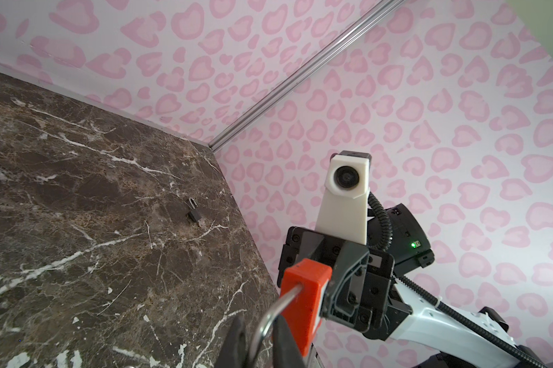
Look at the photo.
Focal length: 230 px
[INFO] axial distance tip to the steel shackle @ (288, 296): 1.9 centimeters
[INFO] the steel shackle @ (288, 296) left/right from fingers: right by 1.6 centimeters
